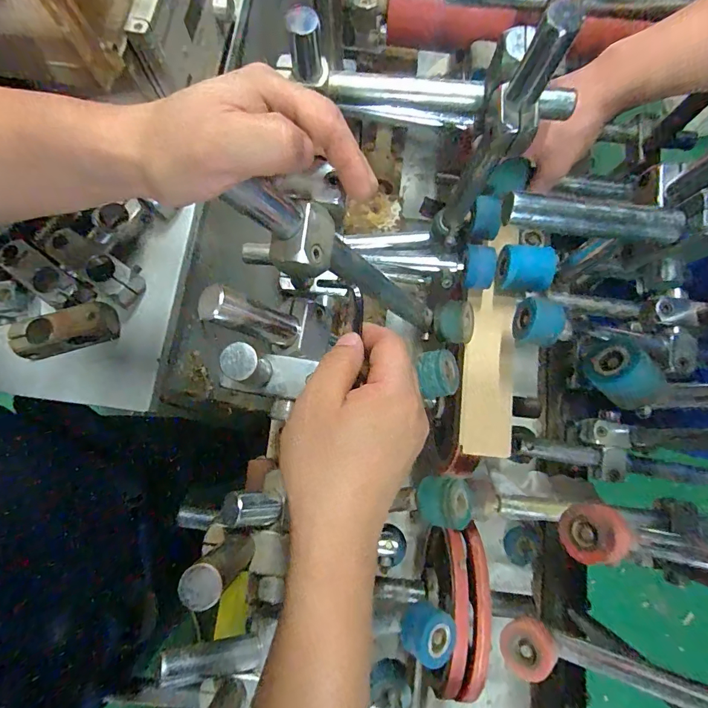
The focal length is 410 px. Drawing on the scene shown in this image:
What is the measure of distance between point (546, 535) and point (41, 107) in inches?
30.00

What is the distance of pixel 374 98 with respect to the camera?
359 millimetres

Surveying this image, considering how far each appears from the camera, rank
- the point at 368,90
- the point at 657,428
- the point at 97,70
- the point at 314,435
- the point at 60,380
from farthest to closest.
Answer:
the point at 657,428, the point at 60,380, the point at 368,90, the point at 97,70, the point at 314,435

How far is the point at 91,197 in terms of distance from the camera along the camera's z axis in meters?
0.250

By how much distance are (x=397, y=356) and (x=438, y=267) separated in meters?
0.254

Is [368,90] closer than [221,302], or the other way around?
[221,302]

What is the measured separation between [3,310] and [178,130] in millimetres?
309

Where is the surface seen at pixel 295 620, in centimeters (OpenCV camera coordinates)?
(-2.8, 12.8, 19.6)

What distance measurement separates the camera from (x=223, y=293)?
0.252 meters

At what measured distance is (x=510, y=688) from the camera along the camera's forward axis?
0.661 metres

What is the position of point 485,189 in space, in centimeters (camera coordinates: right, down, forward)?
(14.4, -18.0, 44.4)

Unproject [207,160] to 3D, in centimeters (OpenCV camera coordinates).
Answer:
(-7.0, -9.2, 19.4)

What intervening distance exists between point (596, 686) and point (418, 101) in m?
0.824

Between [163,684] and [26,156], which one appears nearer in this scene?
[26,156]

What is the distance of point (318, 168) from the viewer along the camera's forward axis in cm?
27.4

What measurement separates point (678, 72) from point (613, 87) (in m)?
0.048

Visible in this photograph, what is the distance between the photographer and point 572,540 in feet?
1.211

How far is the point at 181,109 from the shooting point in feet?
0.647

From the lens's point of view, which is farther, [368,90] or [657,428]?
[657,428]

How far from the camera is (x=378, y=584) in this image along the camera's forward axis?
539 millimetres

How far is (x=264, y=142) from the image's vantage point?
0.196 m

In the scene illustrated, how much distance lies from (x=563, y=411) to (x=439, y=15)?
0.511m

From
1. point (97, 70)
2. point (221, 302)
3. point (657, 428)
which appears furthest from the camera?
point (657, 428)
